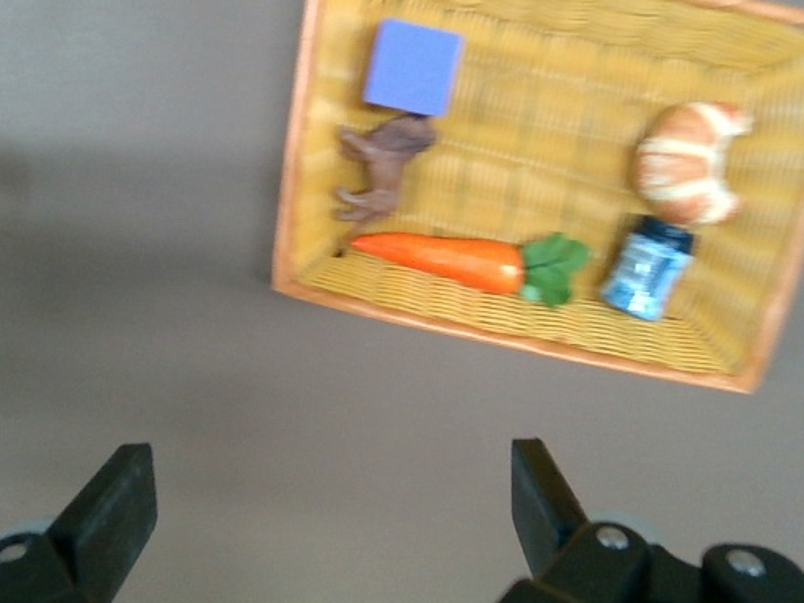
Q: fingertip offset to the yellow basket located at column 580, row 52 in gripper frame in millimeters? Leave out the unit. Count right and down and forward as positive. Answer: (180, -164, 349)
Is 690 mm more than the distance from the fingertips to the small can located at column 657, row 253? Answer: yes
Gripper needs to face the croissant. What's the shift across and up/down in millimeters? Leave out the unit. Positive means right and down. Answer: (247, -60)
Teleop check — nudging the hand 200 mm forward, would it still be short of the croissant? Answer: yes
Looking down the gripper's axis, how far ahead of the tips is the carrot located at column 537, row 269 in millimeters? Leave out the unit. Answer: 333
